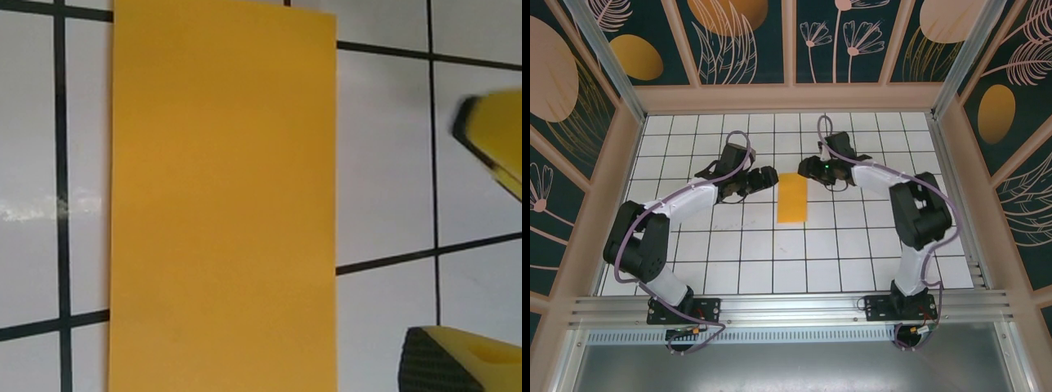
Measured sideways from the fingers, the position of the paper located at (x=222, y=242) is 1.2 cm right.
Only counting the approach direction, the paper located at (x=222, y=242) is forward of the fingertip plane by 10.9 cm.
